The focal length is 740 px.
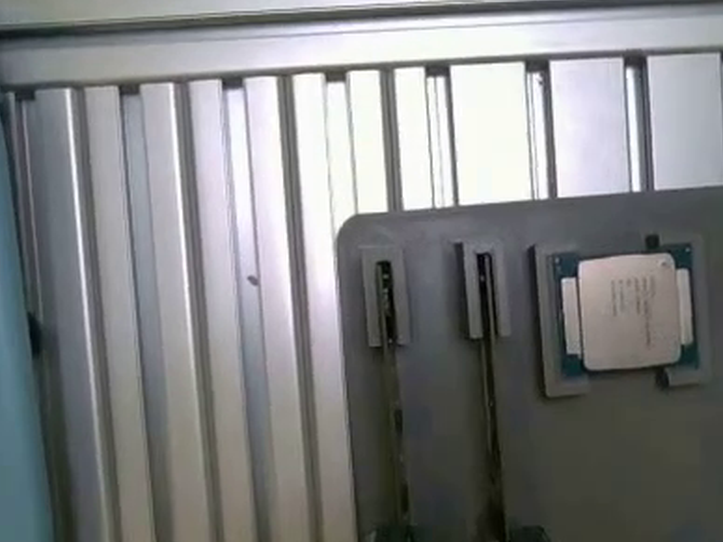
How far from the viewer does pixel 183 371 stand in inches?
11.57

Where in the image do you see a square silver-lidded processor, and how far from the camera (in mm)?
[627, 313], 268 mm

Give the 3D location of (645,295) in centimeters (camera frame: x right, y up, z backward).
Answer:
(10.6, -0.9, -26.9)

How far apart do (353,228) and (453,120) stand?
0.194 ft

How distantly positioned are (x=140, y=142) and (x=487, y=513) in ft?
0.66

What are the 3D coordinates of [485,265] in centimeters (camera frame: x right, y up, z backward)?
(4.4, 0.2, -25.9)

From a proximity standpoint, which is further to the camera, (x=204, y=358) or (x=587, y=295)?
(x=204, y=358)

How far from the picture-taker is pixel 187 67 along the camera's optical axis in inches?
11.68

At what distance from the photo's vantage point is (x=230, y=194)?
297 millimetres

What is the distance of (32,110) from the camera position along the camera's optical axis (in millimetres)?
301

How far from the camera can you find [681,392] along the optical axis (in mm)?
280

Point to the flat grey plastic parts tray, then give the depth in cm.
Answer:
[608, 485], 28.0 cm

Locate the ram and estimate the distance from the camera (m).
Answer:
[487,431], 0.280 m

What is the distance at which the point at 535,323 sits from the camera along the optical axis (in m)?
0.28

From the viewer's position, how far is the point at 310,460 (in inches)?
11.50

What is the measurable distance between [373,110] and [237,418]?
0.439 ft

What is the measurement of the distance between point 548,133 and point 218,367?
0.530 ft

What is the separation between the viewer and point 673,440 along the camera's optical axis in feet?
0.92

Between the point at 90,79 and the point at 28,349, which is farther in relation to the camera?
the point at 90,79

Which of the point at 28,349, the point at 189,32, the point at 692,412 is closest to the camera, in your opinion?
the point at 28,349
